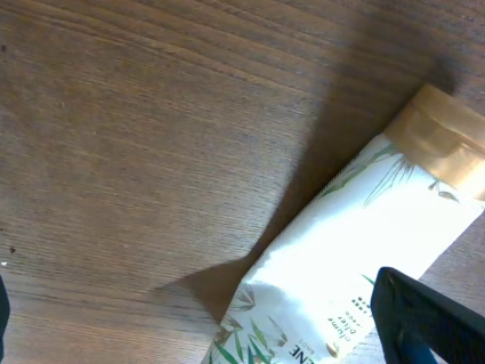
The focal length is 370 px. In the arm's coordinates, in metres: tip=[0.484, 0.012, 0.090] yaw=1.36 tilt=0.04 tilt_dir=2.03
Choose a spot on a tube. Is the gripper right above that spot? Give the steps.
Tube: pixel (386, 217)
Spot straight below the gripper: (184, 147)
Gap right in the image ≈ 0.084 m
Gap up in the image ≈ -0.016 m
Image right, in the arm's axes = (cos(yaw), sin(yaw)) = (cos(1.36), sin(1.36)) = (0.209, 0.978)
Image up, in the arm's axes = (-sin(yaw), cos(yaw)) = (-0.978, 0.209)
Move = gap right * image right + gap up * image up = 0.084 * (0.209, 0.978) + (-0.016) * (-0.978, 0.209) = (0.033, 0.079) m
New position = tip + move = (0.484, 0.012) + (0.033, 0.079) = (0.517, 0.091) m
Distance to move = sqrt(0.033^2 + 0.079^2) = 0.086 m
Lined up (within 0.02 m)? 0.086 >= 0.02, so no
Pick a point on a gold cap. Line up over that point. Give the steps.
Gold cap: pixel (469, 152)
Spot straight below the gripper: (184, 147)
Gap right in the image ≈ 0.104 m
Gap up in the image ≈ 0.018 m
Image right, in the arm's axes = (cos(yaw), sin(yaw)) = (cos(1.36), sin(1.36)) = (0.209, 0.978)
Image up, in the arm's axes = (-sin(yaw), cos(yaw)) = (-0.978, 0.209)
Move = gap right * image right + gap up * image up = 0.104 * (0.209, 0.978) + 0.018 * (-0.978, 0.209) = (0.004, 0.105) m
New position = tip + move = (0.484, 0.012) + (0.004, 0.105) = (0.488, 0.117) m
Distance to move = sqrt(0.004^2 + 0.105^2) = 0.105 m
Already lined up (within 0.02 m)? 0.105 >= 0.02, so no
